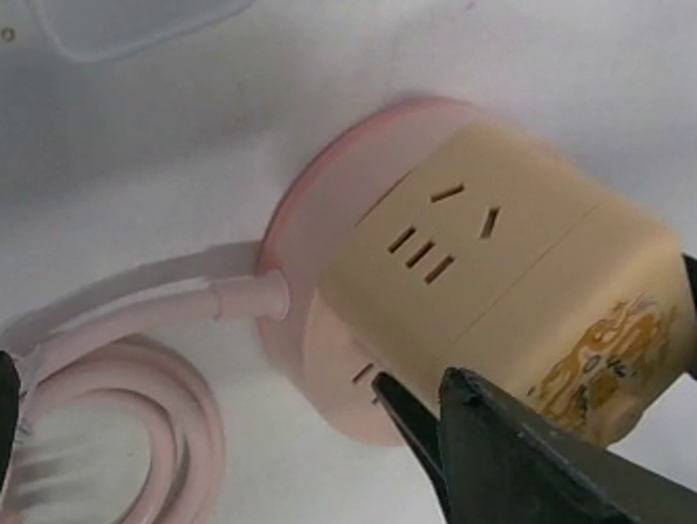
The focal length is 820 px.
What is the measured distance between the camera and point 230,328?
0.761 ft

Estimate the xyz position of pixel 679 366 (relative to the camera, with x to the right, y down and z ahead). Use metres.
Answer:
(0.073, 0.023, 0.190)

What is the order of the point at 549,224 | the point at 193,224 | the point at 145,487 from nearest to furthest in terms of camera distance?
the point at 549,224 < the point at 193,224 < the point at 145,487

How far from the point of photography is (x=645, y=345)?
177 millimetres

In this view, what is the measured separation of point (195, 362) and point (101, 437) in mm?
34

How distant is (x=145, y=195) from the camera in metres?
0.198

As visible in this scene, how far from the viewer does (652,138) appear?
29.7 centimetres

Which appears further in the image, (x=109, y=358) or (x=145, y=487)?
(x=145, y=487)

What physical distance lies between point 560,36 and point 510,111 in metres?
0.026

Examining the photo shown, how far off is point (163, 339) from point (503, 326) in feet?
0.334

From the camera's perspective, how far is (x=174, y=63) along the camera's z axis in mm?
188

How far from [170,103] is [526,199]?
85mm

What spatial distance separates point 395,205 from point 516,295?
1.49 inches

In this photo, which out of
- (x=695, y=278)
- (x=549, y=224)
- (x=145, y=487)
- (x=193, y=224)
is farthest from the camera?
(x=145, y=487)

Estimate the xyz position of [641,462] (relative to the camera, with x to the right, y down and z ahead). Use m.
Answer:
(0.141, 0.097, 0.409)

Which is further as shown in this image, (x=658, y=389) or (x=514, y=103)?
(x=514, y=103)

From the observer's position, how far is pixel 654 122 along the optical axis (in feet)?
0.963

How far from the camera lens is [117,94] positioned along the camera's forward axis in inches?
7.23

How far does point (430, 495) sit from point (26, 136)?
219mm

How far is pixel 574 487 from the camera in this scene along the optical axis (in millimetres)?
93

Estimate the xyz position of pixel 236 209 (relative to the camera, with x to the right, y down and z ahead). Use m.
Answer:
(-0.030, -0.014, 0.215)

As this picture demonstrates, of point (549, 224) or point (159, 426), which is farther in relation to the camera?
point (159, 426)

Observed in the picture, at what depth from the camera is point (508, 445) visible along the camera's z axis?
4.43 inches
